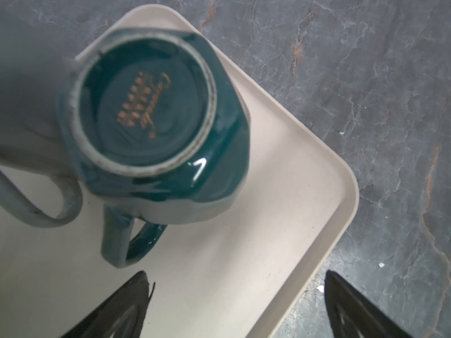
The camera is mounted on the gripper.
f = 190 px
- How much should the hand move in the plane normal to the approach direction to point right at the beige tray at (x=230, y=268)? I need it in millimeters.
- left: 6 millimeters; down: 54 millimeters
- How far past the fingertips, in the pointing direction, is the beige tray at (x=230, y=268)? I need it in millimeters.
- 46 millimeters
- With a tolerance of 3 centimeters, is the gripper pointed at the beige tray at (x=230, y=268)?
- no
